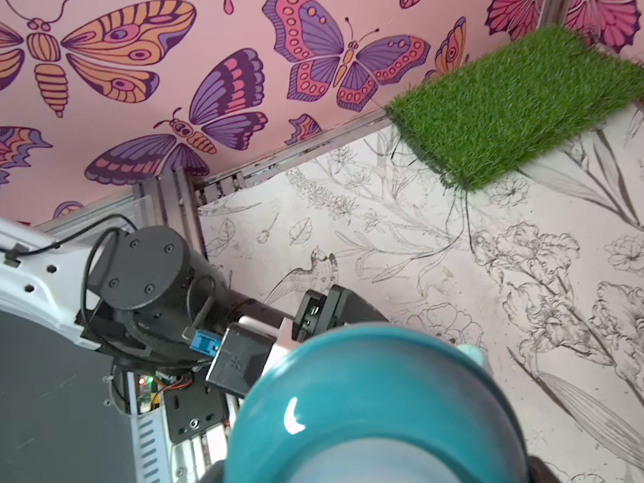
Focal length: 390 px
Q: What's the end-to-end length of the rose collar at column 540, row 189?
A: Not in this picture
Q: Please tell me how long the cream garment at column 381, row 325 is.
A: Cream garment not found
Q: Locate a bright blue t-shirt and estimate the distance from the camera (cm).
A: Not visible
